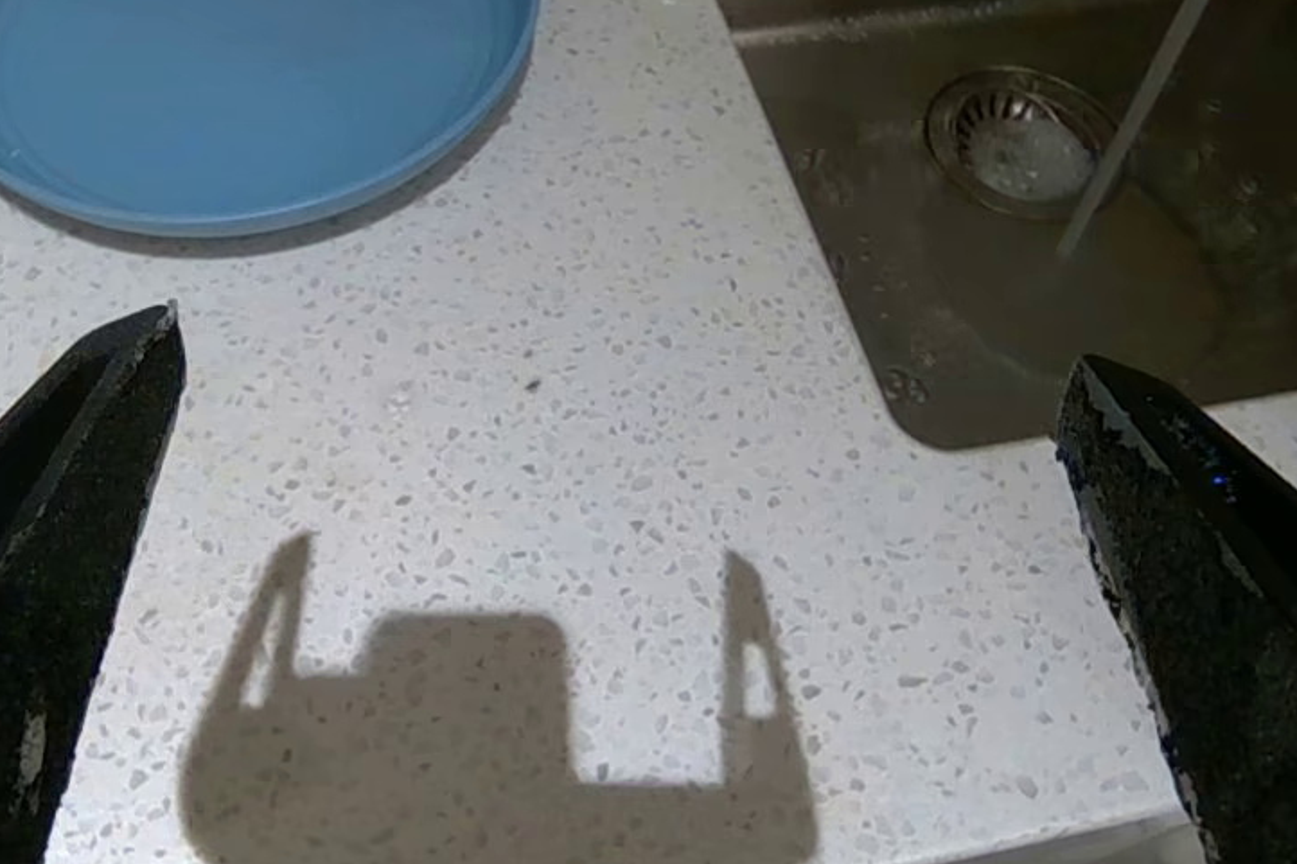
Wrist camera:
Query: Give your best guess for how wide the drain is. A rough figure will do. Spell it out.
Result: ten centimetres
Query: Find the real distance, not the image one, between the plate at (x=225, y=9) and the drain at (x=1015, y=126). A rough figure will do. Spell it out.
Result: fifty-one centimetres
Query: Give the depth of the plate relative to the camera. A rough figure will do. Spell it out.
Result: forty centimetres
